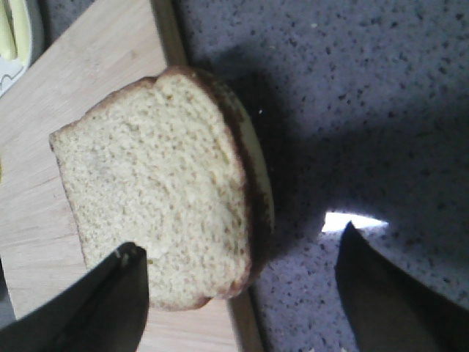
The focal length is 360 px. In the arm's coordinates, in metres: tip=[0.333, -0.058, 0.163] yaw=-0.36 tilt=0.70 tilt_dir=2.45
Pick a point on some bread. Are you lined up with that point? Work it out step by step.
Bread: pixel (157, 183)
Where the gripper would land, going straight down: (321, 222)
Gap right in the image ≈ -0.069 m
Gap up in the image ≈ 0.016 m
Image right, in the arm's axes = (cos(yaw), sin(yaw)) = (cos(-0.36), sin(-0.36)) = (0.936, -0.352)
Image up, in the arm's axes = (-sin(yaw), cos(yaw)) = (0.352, 0.936)
Move = gap right × image right + gap up × image up = -0.069 × (0.936, -0.352) + 0.016 × (0.352, 0.936) = (-0.059, 0.039) m
Goal = tip + move = (0.333, -0.058) + (-0.059, 0.039) = (0.274, -0.019) m
Distance to move = √((-0.059)² + 0.039²) = 0.071 m
Lined up (within 0.02 m)? 0.071 ≥ 0.02, so no
